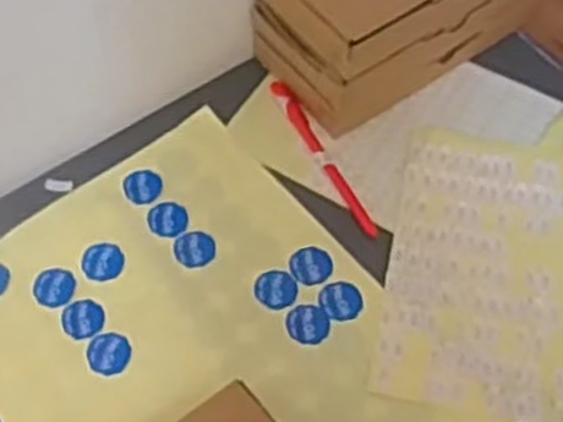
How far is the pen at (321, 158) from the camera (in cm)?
66.2
